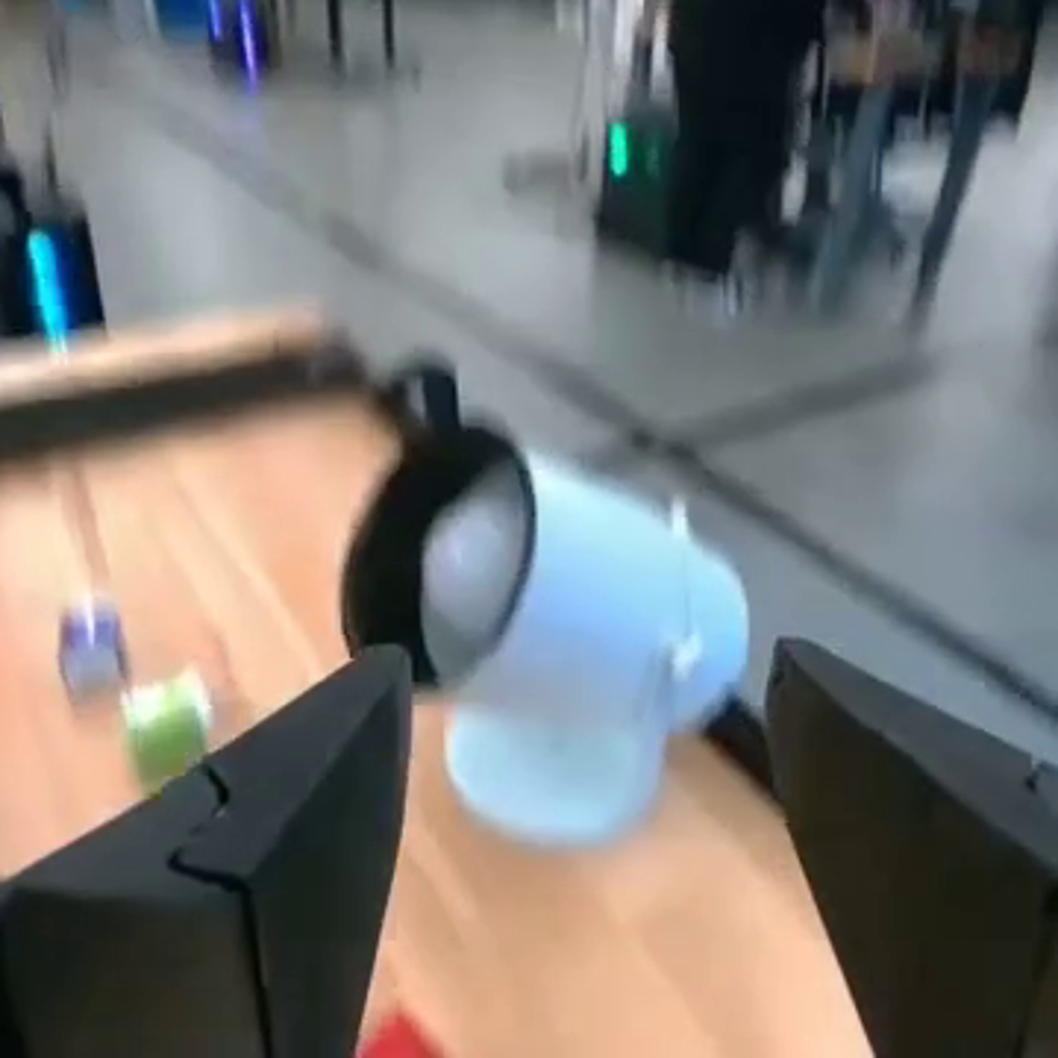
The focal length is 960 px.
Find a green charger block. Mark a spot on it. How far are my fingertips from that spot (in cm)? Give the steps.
Where the fingertips would meet: pixel (602, 685), depth ≈ 10.9 cm
Green charger block: pixel (166, 706), depth ≈ 43.7 cm
Forward = object depth − fingertip depth = 43.7 − 10.9 = 32.8 cm
Right of the fingertips ≈ -16.8 cm
Down from the fingertips ≈ 6.6 cm
Distance = √(forward² + right² + down²) = √(32.8² + (-16.8)² + 6.6²) = 37.4 cm
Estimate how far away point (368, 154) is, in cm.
492.9
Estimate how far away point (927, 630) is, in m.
1.94
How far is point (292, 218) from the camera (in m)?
3.98
